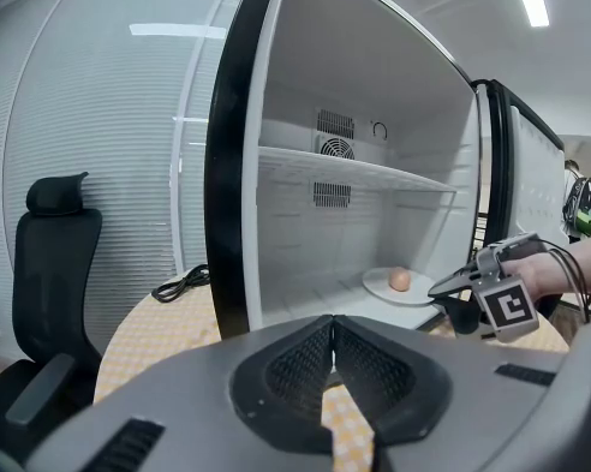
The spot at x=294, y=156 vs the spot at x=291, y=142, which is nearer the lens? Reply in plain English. The spot at x=294, y=156.
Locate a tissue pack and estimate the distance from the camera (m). I don't see any tissue pack in this image.
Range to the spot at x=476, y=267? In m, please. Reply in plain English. It's roughly 0.187 metres from the lens.
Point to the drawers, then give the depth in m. I can't spot any drawers.
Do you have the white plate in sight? yes
